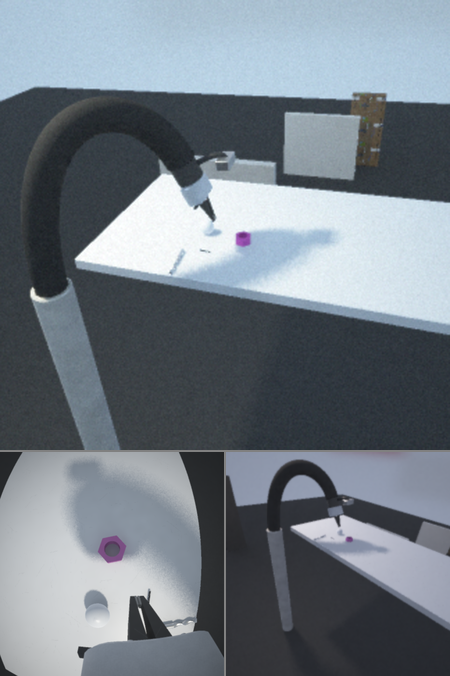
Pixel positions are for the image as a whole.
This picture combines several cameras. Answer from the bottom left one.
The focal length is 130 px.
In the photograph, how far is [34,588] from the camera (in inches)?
8.36

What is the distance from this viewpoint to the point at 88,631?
0.673 ft

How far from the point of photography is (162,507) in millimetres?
212

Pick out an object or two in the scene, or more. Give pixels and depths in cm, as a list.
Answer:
- bolt (149, 596): 20.1 cm
- nut (112, 541): 19.7 cm
- ball (97, 615): 16.9 cm

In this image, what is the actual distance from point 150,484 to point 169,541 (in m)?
0.126

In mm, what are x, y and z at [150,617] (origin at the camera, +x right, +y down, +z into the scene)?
(32, 45, 95)

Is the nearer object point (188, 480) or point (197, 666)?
point (197, 666)

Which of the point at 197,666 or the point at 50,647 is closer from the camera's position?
the point at 197,666

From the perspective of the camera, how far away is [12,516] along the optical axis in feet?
0.732

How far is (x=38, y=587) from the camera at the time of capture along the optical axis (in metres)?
0.212

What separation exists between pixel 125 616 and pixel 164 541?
0.146 metres

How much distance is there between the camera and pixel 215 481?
3.816ft

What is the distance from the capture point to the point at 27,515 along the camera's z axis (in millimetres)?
221

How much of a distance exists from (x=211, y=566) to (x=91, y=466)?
1484 millimetres

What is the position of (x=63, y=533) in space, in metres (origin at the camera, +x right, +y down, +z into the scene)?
(-0.089, -0.057, 0.216)

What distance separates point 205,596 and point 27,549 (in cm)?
154.8

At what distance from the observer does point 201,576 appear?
1.116 m
